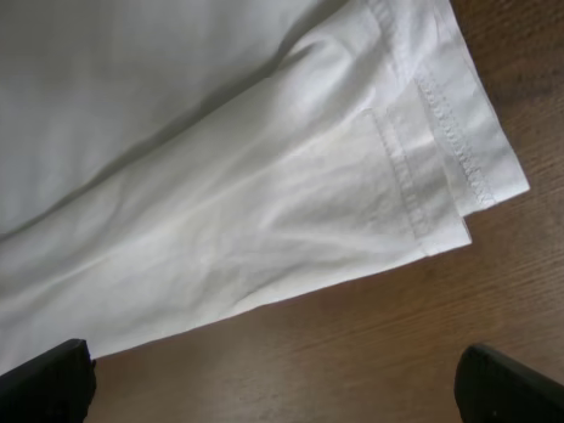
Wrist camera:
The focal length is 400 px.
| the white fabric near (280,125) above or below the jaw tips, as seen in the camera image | above |
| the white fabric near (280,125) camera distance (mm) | 196 |
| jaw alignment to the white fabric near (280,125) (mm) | 2 right, 31 up |
